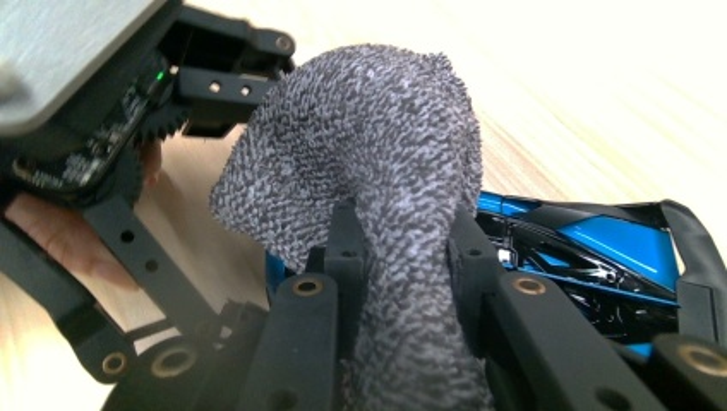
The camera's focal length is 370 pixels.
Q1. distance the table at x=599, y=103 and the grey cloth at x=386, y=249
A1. About 162 mm.

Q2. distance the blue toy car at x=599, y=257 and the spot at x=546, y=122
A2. About 81 mm.

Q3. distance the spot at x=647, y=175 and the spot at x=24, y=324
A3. About 279 mm.

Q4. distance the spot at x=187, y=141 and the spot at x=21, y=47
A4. About 132 mm.

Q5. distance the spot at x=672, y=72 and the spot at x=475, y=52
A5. About 94 mm.

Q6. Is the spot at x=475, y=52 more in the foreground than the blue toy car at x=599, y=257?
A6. No.

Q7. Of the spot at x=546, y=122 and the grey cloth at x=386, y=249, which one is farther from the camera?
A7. The spot at x=546, y=122.

